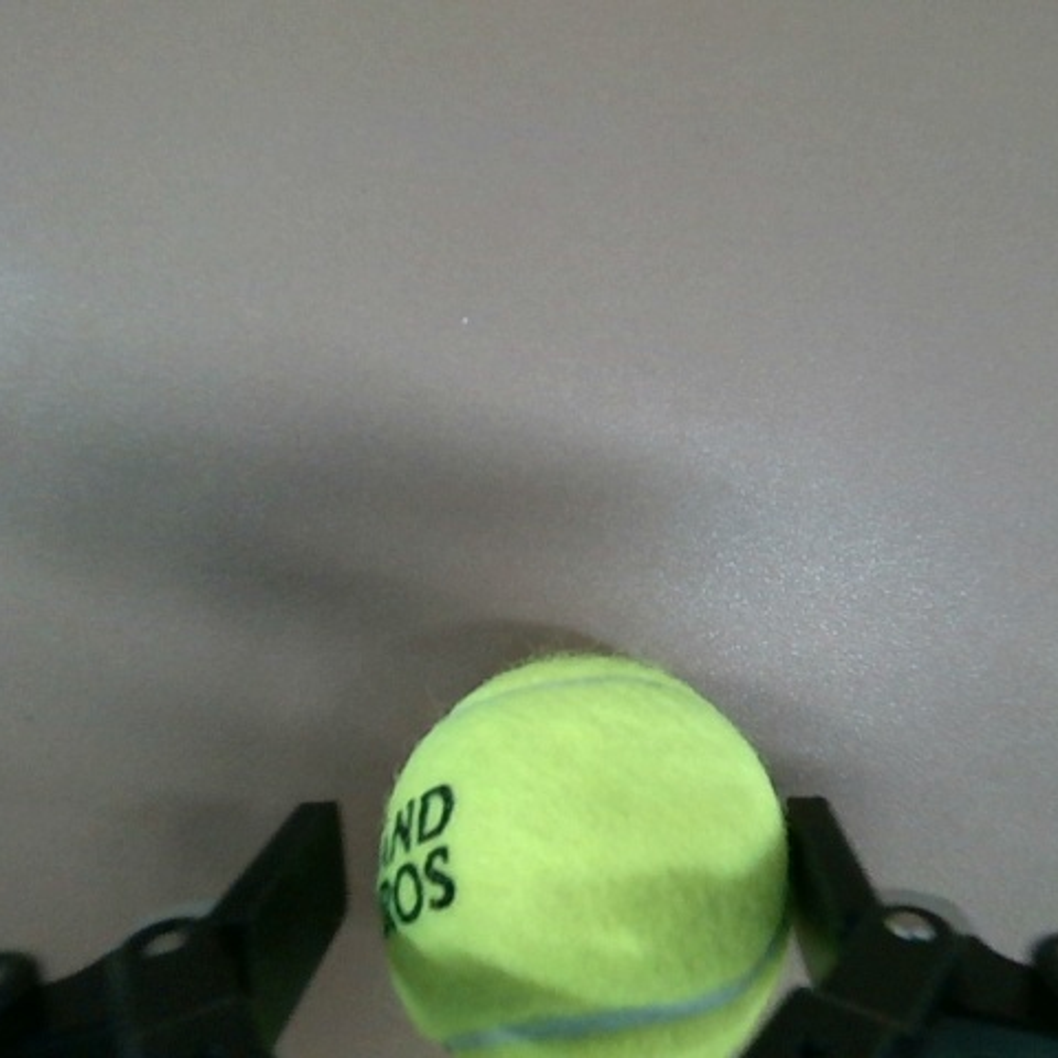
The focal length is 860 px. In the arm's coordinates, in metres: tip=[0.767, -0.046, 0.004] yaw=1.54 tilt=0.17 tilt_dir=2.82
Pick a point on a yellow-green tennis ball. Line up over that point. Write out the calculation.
Yellow-green tennis ball: pixel (571, 849)
Going straight down, the gripper lands at: (566, 842)
Error right in the image ≈ 0.002 m
Error up in the image ≈ 0.014 m
Image right, in the arm's axes = (cos(yaw), sin(yaw)) = (cos(1.54), sin(1.54)) = (0.031, 1.000)
Image up, in the arm's axes = (-sin(yaw), cos(yaw)) = (-1.000, 0.031)
Move = error right · image right + error up · image up = 0.002 · (0.031, 1.000) + 0.014 · (-1.000, 0.031) = (-0.014, 0.002) m
New position = tip + move = (0.767, -0.046) + (-0.014, 0.002) = (0.753, -0.044) m
Length of the move = √((-0.014)² + 0.002²) = 0.014 m
Already lined up (within 0.02 m)? 0.014 < 0.02, so yes
